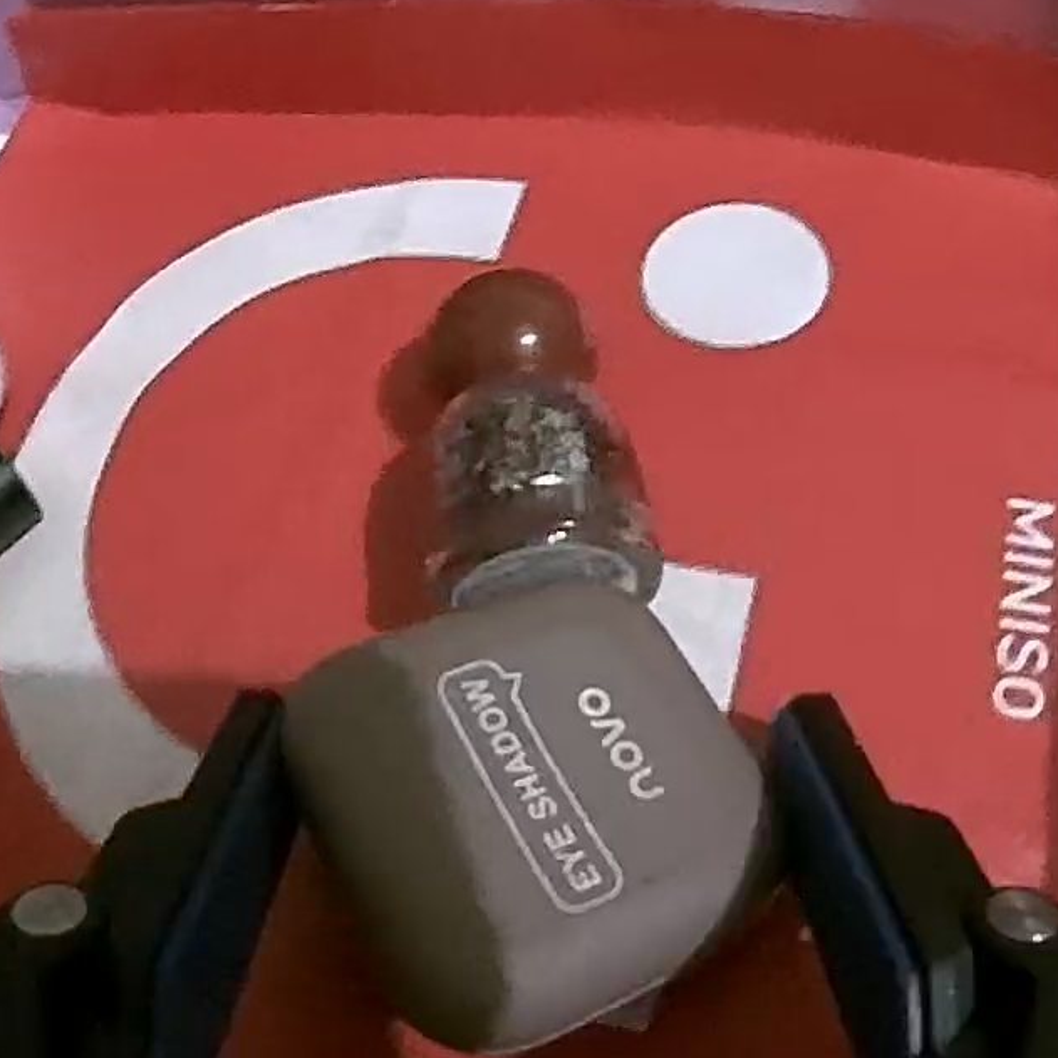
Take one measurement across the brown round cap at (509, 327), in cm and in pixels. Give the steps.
True span ≈ 2.4 cm
Edges: (426, 339), (581, 318)
Span in the image = √((581 − 426)² + (339 − 318)²) = 156 px
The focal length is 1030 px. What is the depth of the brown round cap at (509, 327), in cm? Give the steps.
Distance = focal length × true span / span in the image = 1030 × 2.4 / 156 = 15.8 cm
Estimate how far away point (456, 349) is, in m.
0.15
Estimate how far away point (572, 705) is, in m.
0.11
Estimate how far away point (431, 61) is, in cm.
19.6
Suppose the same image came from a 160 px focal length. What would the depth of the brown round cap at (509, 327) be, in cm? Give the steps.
Distance = focal length × true span / span in the image = 160 × 2.4 / 156 = 2.5 cm
